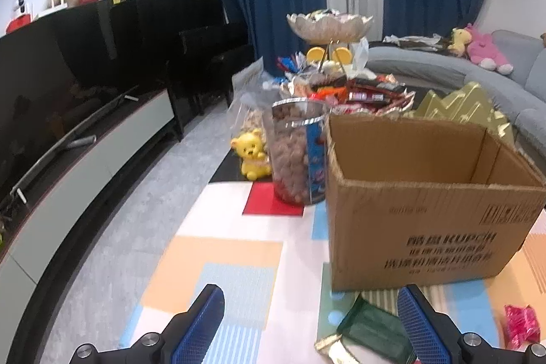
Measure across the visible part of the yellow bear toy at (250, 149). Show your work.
True size ≈ 8.6 cm
Endpoints: (244, 132), (260, 177)
Apparent size = sqrt((260 - 244)^2 + (177 - 132)^2) = 48 px
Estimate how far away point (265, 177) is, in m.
0.457
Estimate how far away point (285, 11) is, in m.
1.841
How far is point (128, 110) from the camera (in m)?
1.092
